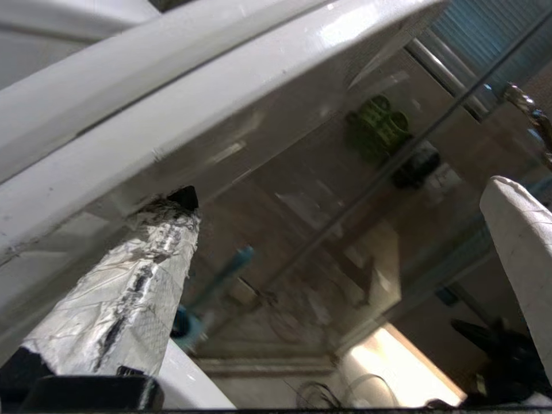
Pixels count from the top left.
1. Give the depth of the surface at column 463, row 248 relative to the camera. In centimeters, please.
Maybe 123 centimeters.
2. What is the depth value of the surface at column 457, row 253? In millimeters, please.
Maybe 1243 millimeters.
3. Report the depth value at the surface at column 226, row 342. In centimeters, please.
98 centimeters.
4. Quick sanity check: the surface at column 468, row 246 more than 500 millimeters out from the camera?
yep
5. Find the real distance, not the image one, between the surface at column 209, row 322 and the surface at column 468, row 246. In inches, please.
Close to 35 inches.
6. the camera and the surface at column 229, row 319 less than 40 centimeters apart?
nope
